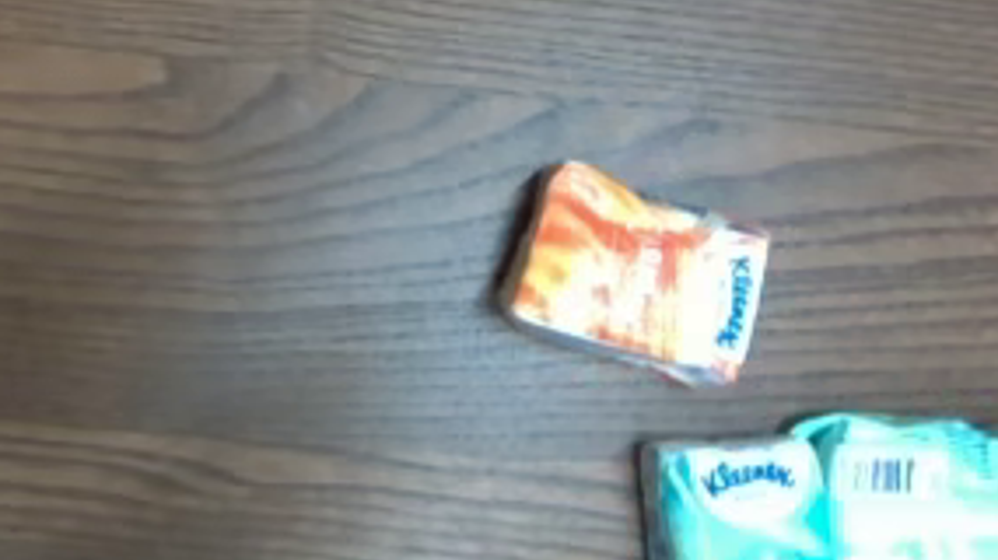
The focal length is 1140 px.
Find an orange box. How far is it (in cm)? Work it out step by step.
Pixel: (639, 271)
Edges: (526, 234), (752, 321)
Size in pixels = √((752 − 526)² + (321 − 234)²) = 242 px
Actual size ≈ 7.5 cm
Distance from the camera = focal length × actual size / size in pixels = 1140 × 7.5 / 242 = 35.3 cm
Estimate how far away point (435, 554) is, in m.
0.369
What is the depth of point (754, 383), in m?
0.380
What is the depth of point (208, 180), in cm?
37.5
